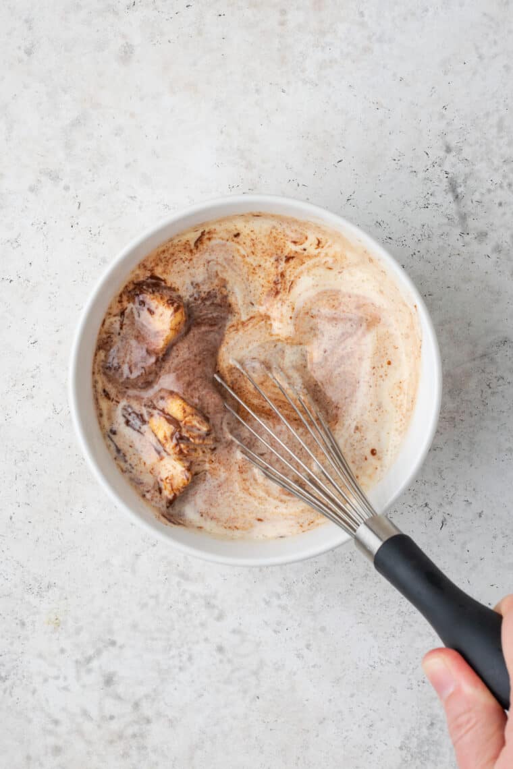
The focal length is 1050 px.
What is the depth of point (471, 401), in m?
0.541
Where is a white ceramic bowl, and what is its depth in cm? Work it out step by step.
Pixel: (109, 466)
Edges: (91, 297), (401, 488)
Size in pixels = √((401 − 91)² + (488 − 297)²) = 364 px
Real size ≈ 16.8 cm
Depth = focal length × real size ÷ size in pixels = 1050 × 16.8 ÷ 364 = 48.5 cm
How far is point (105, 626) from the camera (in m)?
0.548
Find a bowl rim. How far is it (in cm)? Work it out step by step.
Pixel: (255, 206)
Edges: (172, 544), (310, 203)
Size in pixels = √((310 − 172)² + (544 − 203)²) = 368 px
Real size ≈ 16.7 cm
Depth = focal length × real size ÷ size in pixels = 1050 × 16.7 ÷ 368 = 47.6 cm
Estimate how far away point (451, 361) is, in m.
0.539
